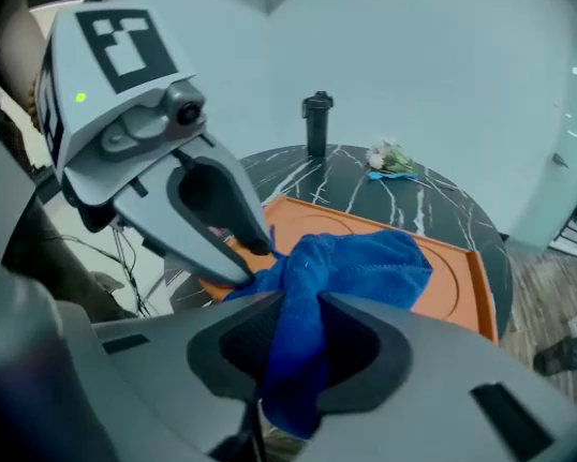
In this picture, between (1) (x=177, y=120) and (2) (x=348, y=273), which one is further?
(2) (x=348, y=273)

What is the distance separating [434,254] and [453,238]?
18.1cm

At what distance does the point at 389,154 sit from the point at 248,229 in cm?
47.9

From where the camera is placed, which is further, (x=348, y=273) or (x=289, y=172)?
(x=289, y=172)

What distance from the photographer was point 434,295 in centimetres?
10.6

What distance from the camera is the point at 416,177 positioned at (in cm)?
39.0

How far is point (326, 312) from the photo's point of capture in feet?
0.315

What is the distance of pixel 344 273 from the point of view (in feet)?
0.403

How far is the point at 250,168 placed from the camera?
1.591 feet

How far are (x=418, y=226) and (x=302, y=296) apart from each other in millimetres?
285

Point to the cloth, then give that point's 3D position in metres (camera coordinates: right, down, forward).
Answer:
(363,265), at (0.064, 0.031, 0.131)

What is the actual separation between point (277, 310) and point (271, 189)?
1.055 ft

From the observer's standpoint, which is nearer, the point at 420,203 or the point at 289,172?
the point at 420,203

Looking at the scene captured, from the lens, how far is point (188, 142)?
0.100m

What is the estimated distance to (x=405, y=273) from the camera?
11.6cm

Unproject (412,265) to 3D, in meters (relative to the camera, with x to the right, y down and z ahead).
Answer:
(0.109, 0.033, 0.120)

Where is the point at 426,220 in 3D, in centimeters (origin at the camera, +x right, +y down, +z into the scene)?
(27.9, -1.6, 26.2)

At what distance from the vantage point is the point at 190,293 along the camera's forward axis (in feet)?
0.666
